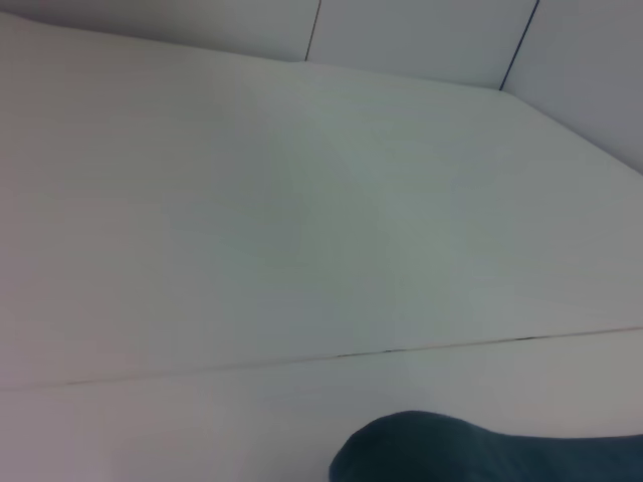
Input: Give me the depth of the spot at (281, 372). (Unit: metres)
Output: 0.327 m.
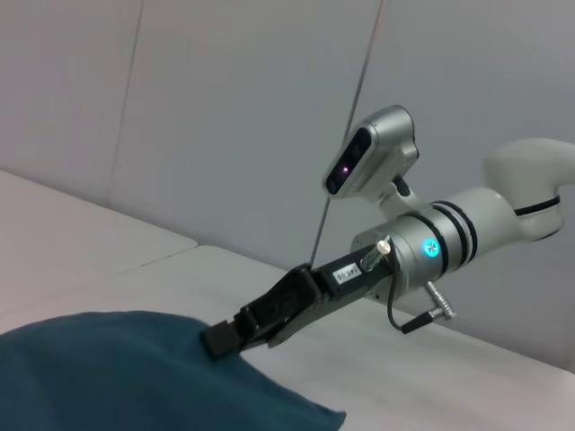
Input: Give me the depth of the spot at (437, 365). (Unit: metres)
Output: 0.672 m.
